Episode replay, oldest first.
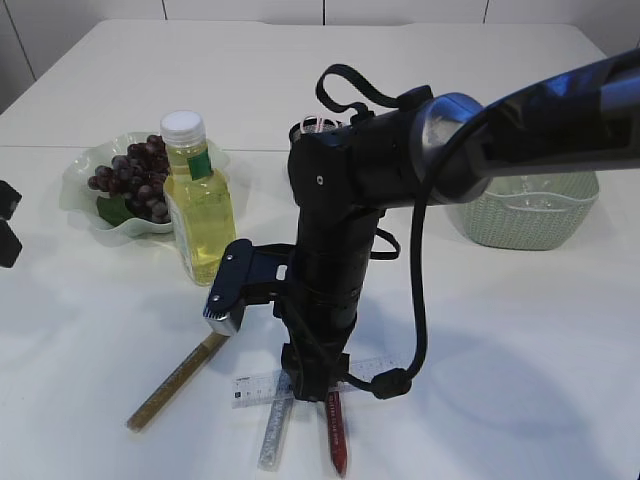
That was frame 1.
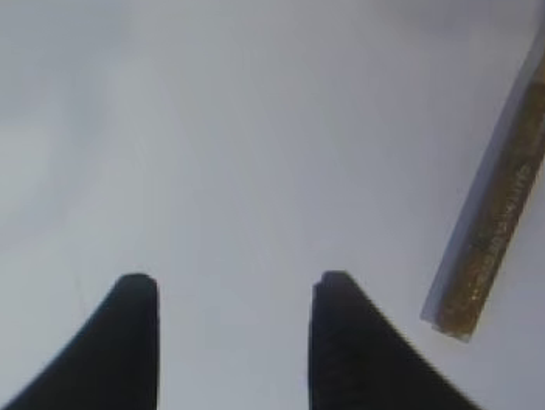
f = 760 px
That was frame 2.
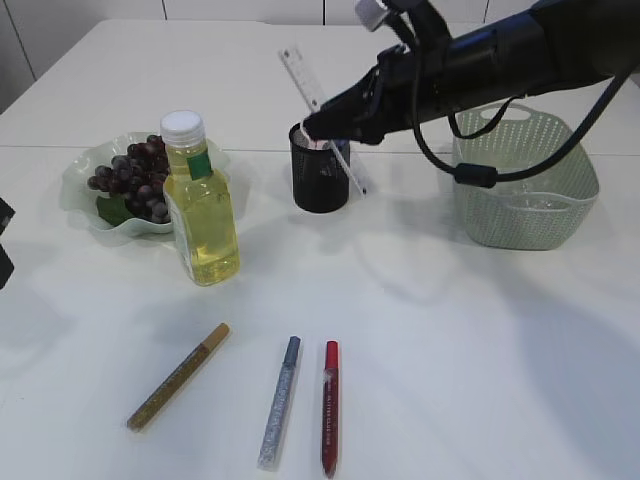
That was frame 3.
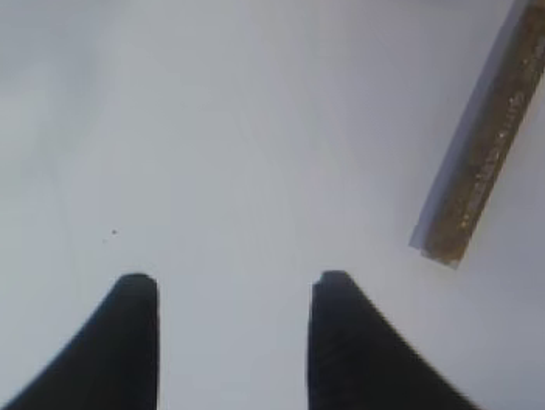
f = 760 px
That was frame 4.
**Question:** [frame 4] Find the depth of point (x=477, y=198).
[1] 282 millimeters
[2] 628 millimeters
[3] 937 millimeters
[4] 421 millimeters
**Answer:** 1

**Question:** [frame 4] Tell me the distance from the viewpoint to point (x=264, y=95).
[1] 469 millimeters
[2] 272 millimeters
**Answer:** 2

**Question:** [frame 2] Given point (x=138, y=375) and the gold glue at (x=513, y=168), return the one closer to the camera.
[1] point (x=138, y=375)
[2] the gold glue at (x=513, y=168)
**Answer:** 1

